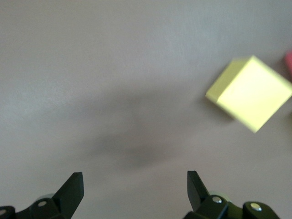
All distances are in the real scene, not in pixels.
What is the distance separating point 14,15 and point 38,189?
0.289 meters

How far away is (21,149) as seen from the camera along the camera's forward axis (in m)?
0.304

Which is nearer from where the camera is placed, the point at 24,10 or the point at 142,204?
the point at 24,10

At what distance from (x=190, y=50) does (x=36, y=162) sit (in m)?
0.316

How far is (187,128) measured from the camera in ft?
0.893

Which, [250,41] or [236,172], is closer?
[250,41]

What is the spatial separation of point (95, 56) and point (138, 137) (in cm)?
14.1

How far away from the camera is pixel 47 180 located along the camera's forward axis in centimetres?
31.3

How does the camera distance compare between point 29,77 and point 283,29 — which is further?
point 29,77

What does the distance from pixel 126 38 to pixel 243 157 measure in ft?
0.833

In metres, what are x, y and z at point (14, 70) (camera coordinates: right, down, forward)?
(-0.208, -0.062, 0.274)

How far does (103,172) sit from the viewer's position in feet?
0.987

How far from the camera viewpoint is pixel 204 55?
0.813 ft

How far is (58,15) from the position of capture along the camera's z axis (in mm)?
251

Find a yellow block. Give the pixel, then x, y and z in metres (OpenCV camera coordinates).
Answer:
(250, 92), at (0.115, -0.019, 0.196)

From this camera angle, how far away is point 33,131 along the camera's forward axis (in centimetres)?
29.4

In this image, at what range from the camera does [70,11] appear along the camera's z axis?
9.80 inches

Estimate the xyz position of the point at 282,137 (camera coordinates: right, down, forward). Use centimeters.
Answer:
(20.4, 4.1, 26.4)
